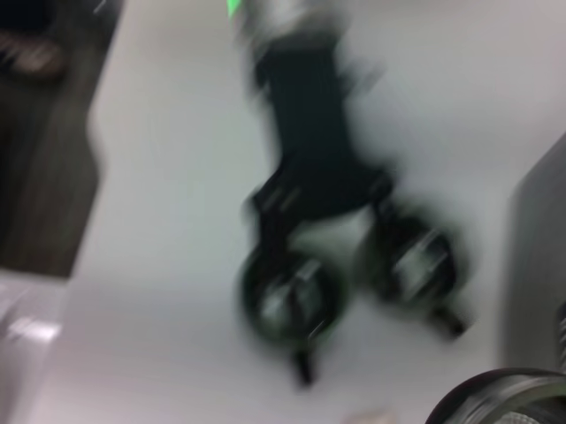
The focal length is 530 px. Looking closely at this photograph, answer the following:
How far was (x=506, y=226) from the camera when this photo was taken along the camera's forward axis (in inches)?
16.83

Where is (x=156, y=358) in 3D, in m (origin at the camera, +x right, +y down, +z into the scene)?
(-0.092, 0.101, 0.377)

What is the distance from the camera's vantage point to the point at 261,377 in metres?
0.38

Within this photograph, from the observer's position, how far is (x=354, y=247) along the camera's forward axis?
1.386ft

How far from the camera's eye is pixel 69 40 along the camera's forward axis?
1441 mm

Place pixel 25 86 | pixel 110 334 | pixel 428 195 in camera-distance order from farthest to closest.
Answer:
1. pixel 25 86
2. pixel 428 195
3. pixel 110 334

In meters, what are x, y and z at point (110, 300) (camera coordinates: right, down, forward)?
(-0.128, 0.062, 0.390)

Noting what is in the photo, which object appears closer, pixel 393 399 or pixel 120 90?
pixel 393 399

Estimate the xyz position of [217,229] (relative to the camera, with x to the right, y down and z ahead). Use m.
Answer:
(-0.056, 0.011, 0.418)

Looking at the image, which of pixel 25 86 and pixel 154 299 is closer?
pixel 154 299

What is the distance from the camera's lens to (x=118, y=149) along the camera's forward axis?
1.433 feet

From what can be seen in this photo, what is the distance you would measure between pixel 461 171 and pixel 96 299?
0.31m

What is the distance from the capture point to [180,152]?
44.0 centimetres

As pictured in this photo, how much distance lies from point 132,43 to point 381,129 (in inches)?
9.12

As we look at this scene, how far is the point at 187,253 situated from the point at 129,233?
0.153 ft

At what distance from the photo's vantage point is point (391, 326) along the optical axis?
40.2 cm

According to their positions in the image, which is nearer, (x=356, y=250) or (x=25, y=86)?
(x=356, y=250)

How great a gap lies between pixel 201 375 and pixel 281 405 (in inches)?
2.35

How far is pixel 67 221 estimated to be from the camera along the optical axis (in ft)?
4.10

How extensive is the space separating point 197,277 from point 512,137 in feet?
0.97

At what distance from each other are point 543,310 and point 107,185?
1.048 feet

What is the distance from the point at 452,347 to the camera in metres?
0.40

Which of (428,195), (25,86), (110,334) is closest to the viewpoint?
(110,334)
